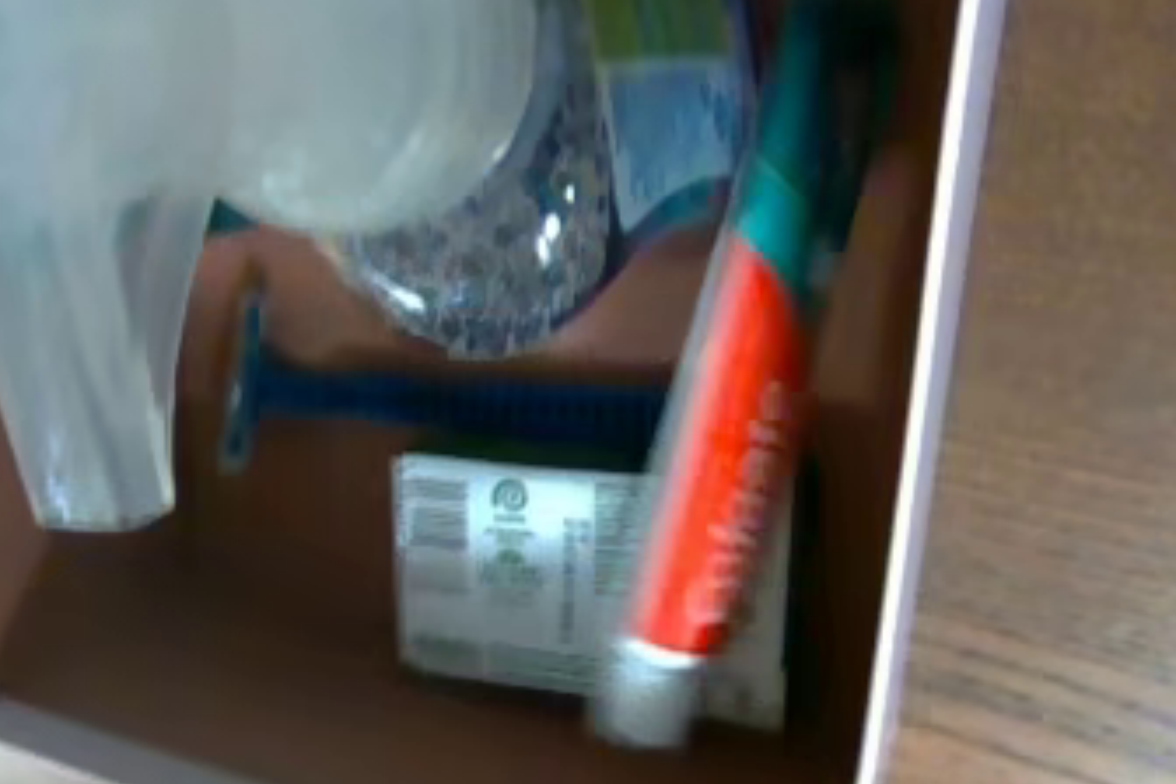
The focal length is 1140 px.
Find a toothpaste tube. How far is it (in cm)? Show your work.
Location: (729, 442)
Opposite edges: (690, 336), (808, 371)
Span in the image = sqrt((808 - 690)^2 + (371 - 336)^2) = 123 px
Actual span ≈ 2.1 cm
Distance from the camera = focal length * actual span / span in the image = 1140 * 2.1 / 123 = 19.5 cm
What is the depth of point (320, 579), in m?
0.305
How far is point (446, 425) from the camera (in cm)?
27.5
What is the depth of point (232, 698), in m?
0.262
